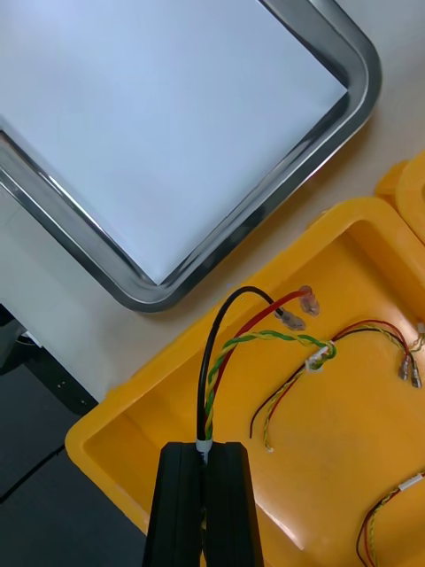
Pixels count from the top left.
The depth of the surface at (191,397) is 331mm.
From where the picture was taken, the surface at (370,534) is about 333mm away.
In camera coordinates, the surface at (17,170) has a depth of 289mm.
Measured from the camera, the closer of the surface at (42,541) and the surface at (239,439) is the surface at (239,439).
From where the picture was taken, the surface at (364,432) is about 315mm away.
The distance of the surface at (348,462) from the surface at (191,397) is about 158mm.
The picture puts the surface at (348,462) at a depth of 323mm.
